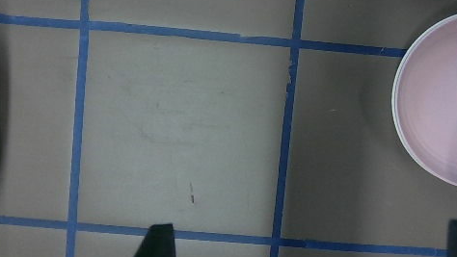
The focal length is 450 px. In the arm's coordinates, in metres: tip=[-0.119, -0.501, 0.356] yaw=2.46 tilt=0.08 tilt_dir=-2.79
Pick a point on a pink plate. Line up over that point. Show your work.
Pink plate: at (428, 115)
Going straight down, the gripper lands at: (273, 108)
Gap right in the image ≈ 0.179 m
Gap up in the image ≈ -0.012 m
Image right, in the arm's axes = (cos(yaw), sin(yaw)) = (cos(2.46), sin(2.46)) = (-0.777, 0.630)
Image up, in the arm's axes = (-sin(yaw), cos(yaw)) = (-0.630, -0.777)
Move = gap right × image right + gap up × image up = 0.179 × (-0.777, 0.630) + (-0.012) × (-0.630, -0.777) = (-0.132, 0.122) m
New position = tip + move = (-0.119, -0.501) + (-0.132, 0.122) = (-0.251, -0.379) m
Length of the move = √((-0.132)² + 0.122²) = 0.180 m
Lined up before the move (within 0.02 m)? 0.180 ≥ 0.02, so no
